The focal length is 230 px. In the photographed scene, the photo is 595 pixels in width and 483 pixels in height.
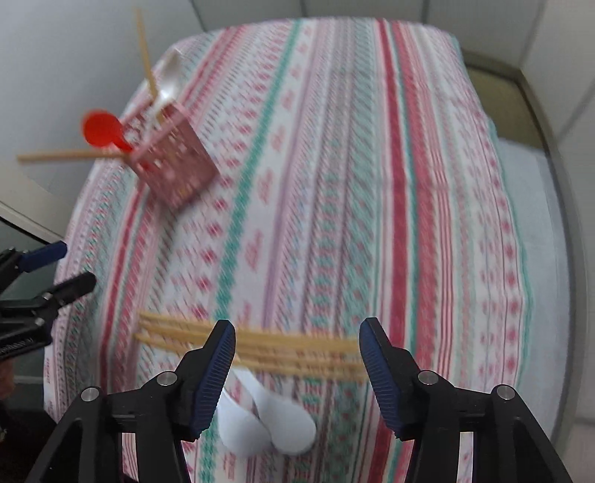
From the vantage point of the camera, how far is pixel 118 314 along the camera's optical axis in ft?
0.632

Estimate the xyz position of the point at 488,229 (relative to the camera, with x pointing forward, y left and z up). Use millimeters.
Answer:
(167, -159, 14)

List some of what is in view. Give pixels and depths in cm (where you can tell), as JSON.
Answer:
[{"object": "pink cut-out basket", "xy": [175, 167], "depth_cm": 19.9}, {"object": "red spoon", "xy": [100, 126]}, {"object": "worktop", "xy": [372, 149], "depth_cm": 20.8}, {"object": "white spoon", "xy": [169, 80]}]

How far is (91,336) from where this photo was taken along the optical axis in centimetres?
18.8

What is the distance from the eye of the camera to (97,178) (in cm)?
26.2

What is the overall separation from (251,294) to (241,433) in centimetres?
11.1

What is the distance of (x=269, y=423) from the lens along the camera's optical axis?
0.488 feet

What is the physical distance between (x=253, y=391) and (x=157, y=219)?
17.9cm

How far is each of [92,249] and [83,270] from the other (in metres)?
0.028

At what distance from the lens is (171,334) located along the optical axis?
0.180m

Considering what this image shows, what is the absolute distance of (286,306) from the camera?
0.176 meters

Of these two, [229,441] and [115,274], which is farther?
[115,274]

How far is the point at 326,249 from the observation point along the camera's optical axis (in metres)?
0.185

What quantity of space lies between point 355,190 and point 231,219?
0.345ft

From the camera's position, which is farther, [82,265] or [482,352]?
[82,265]

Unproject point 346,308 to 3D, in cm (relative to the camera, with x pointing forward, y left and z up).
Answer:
(16.9, -3.3, -4.3)

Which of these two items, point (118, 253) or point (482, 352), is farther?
point (118, 253)

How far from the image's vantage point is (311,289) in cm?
17.7
